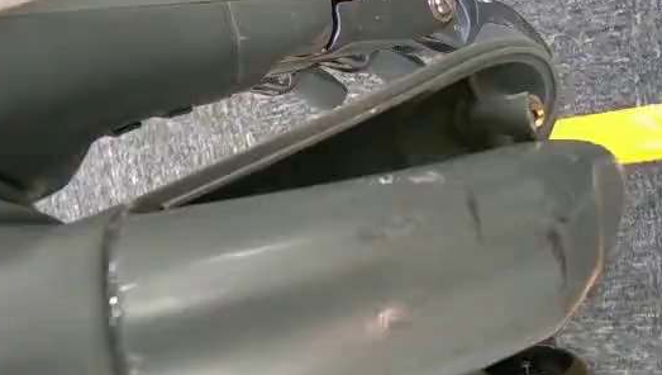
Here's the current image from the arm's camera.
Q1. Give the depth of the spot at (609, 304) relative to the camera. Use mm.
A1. 562

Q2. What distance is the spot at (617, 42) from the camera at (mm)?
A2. 532

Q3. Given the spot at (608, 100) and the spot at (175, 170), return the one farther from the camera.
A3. spot at (175, 170)

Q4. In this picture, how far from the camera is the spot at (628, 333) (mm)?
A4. 556

